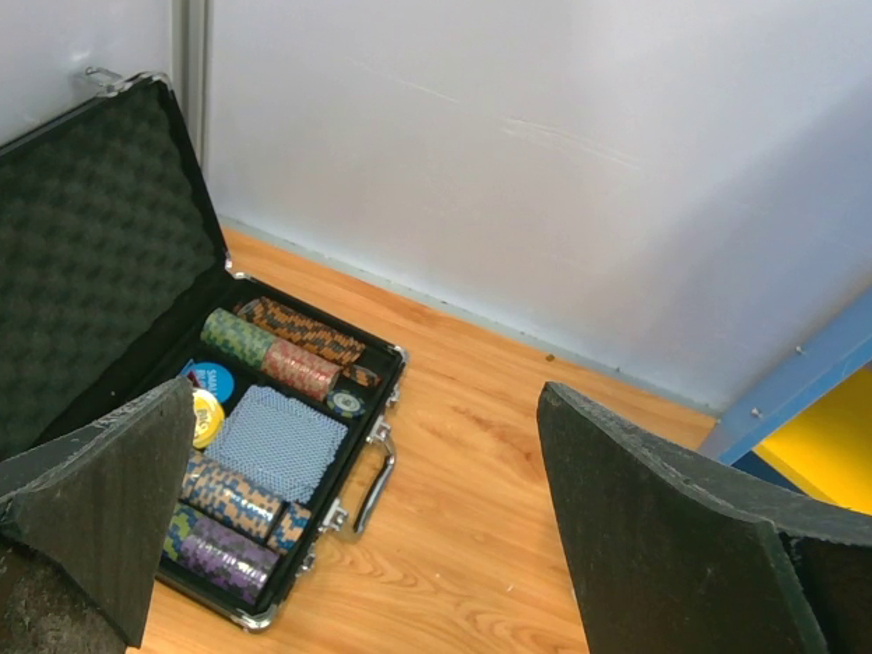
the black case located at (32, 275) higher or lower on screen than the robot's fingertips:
higher
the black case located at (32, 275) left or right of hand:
left
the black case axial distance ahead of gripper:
22.7 cm
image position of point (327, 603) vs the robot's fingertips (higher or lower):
lower
